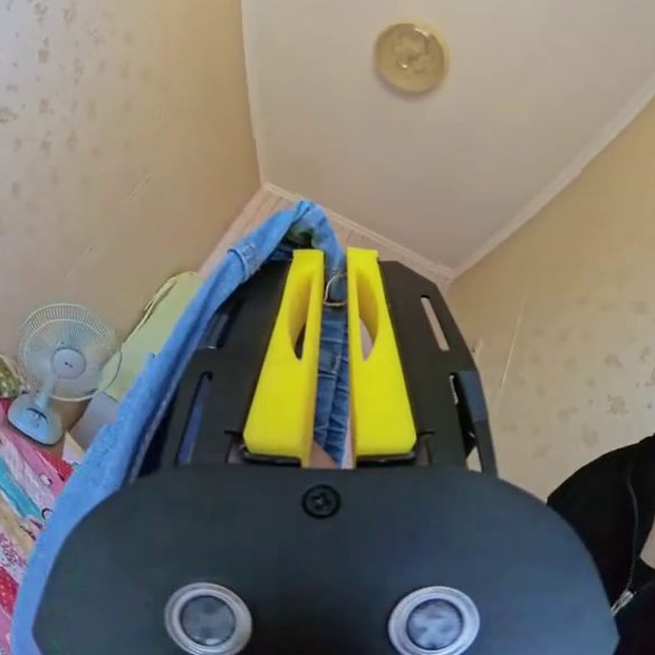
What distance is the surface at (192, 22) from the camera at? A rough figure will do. 94 cm.
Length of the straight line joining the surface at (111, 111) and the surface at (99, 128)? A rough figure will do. 9 cm.
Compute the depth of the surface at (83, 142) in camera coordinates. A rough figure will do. 93 cm.
